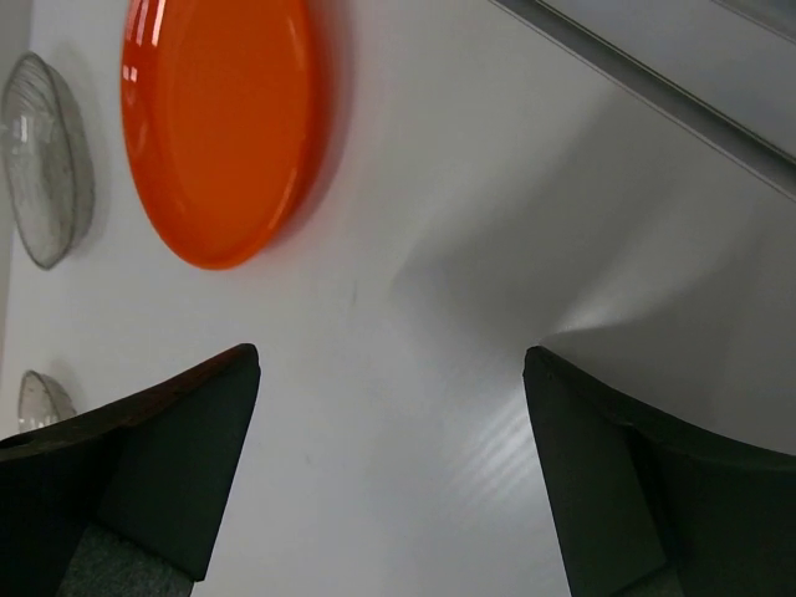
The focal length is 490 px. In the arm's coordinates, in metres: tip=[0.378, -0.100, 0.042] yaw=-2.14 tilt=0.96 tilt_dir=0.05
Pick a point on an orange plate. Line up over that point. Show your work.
Orange plate: pixel (219, 126)
Where the gripper would land: (442, 341)
Offset right in the image ≈ -0.123 m
Offset up in the image ≈ 0.086 m
Image right, in the arm's axes = (cos(yaw), sin(yaw)) = (cos(-2.14), sin(-2.14)) = (-0.539, -0.842)
Image up, in the arm's axes = (-sin(yaw), cos(yaw)) = (0.842, -0.539)
Move = offset right * image right + offset up * image up = -0.123 * (-0.539, -0.842) + 0.086 * (0.842, -0.539) = (0.139, 0.057) m
Target = tip + move = (0.378, -0.100) + (0.139, 0.057) = (0.517, -0.043) m
Length of the move = sqrt(0.139^2 + 0.057^2) = 0.150 m
Lined up to begin with (within 0.02 m)? 0.150 >= 0.02, so no
